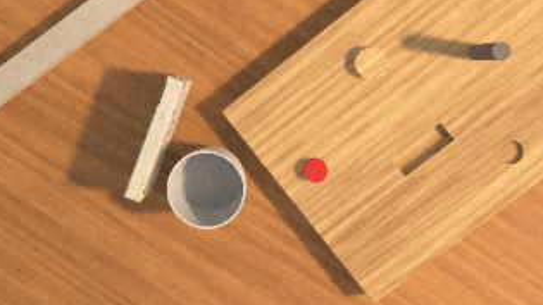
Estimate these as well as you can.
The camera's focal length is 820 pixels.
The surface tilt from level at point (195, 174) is 0 deg.
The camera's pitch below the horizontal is 84 deg.
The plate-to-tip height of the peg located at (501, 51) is 2 inches.
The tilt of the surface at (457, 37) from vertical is 90 deg.
